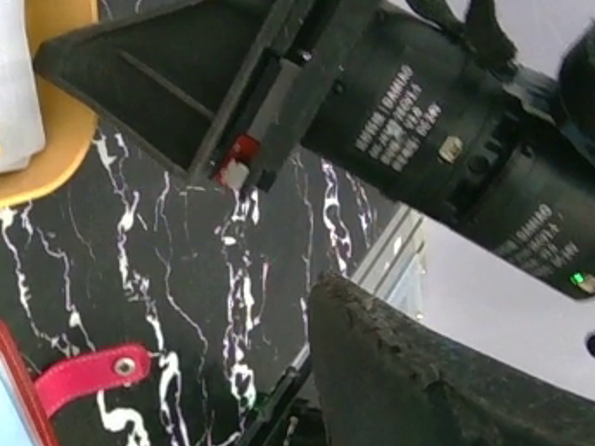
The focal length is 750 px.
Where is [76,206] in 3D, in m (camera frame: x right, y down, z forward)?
(-0.100, -0.007, 0.330)

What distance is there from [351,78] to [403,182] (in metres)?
0.038

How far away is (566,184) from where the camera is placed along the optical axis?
0.782 ft

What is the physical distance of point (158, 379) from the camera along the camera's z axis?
408 mm

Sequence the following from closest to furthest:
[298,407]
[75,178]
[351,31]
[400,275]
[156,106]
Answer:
1. [351,31]
2. [156,106]
3. [75,178]
4. [298,407]
5. [400,275]

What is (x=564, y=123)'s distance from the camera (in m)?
0.226

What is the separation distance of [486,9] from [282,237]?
0.986 feet

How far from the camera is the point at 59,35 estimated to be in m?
0.251

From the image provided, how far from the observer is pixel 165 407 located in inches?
16.52

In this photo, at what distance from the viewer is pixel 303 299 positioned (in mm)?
565

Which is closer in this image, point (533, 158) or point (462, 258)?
point (533, 158)

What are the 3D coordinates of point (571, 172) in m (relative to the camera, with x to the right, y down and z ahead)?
(0.078, -0.015, 0.238)

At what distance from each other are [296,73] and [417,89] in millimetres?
37

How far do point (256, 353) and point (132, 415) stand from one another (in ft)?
0.436

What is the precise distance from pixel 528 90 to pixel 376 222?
436mm

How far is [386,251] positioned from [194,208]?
1.059ft

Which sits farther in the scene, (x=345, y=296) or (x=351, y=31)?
(x=351, y=31)

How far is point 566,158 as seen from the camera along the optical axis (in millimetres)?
238

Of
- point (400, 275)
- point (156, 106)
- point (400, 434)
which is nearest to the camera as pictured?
point (400, 434)

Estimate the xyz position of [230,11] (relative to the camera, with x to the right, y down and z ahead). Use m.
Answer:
(-0.021, -0.067, 0.236)

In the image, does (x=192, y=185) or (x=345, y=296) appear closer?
(x=345, y=296)

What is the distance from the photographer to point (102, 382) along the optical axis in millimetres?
338

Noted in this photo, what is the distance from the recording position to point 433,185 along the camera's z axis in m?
0.249
